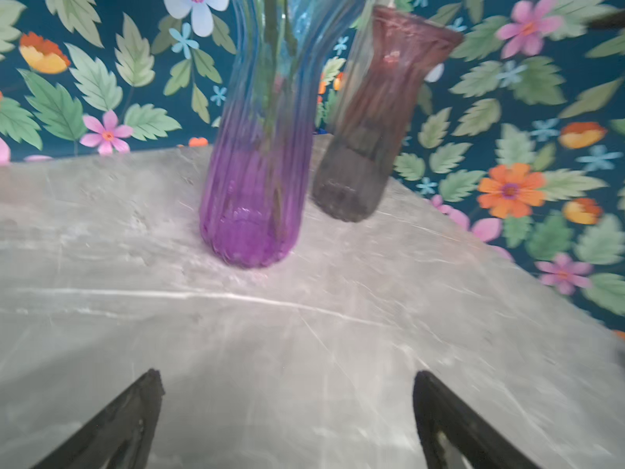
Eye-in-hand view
Input: Please tell me the depth of the surface at 254,20 as seen from the camera. A rough figure will do.
Output: 156 mm
Input: farther from camera: the surface at 388,38 or the surface at 6,299?
Output: The surface at 388,38
Input: The surface at 26,64: more than 100 mm from the lens or not?
Output: Yes
Input: Depth to the surface at 459,447, please. A rough figure will do.
Output: 73 mm
Input: Compute the depth of the surface at 91,111 in camera coordinates. A rough figure will do.
Output: 314 mm
Input: Depth estimate for the surface at 107,295, please. A rough figure will do.
Output: 198 mm
Input: From the surface at 107,295, how far is the surface at 254,20? A rough figure will do.
Output: 217 mm
